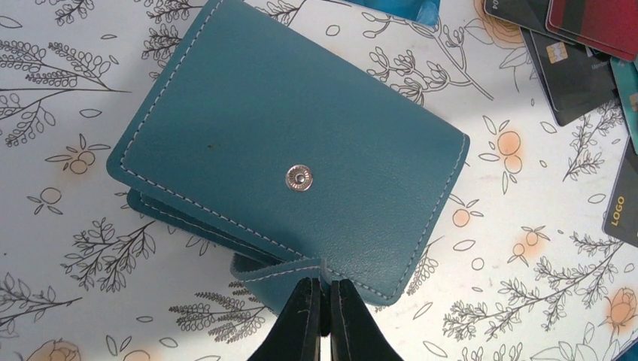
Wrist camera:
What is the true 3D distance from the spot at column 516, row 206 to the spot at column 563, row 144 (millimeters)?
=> 41
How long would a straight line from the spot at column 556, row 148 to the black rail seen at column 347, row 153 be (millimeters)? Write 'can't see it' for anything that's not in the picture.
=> can't see it
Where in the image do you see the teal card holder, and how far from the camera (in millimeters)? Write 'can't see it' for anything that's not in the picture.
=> column 293, row 143, 105 mm
